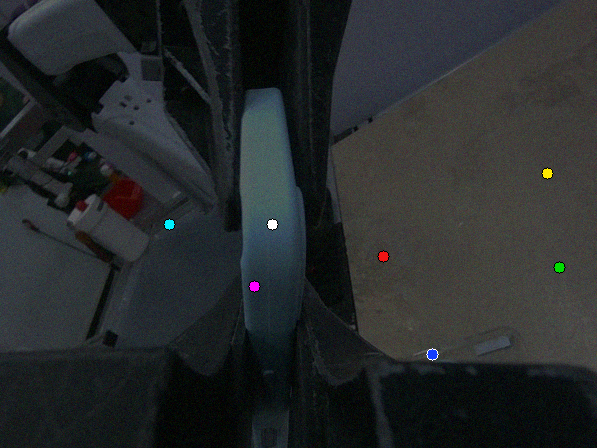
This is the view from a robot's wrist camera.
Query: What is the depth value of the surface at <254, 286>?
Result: 8.4 cm.
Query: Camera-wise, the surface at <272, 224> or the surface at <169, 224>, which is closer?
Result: The surface at <272, 224>.
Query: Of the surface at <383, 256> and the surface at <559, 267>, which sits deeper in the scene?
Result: The surface at <383, 256>.
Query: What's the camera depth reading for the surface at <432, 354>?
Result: 39.3 cm.
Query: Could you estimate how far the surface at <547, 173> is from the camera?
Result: 43.5 cm.
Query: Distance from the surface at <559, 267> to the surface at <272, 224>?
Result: 37.7 cm.
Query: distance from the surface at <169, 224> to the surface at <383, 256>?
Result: 60.5 cm.
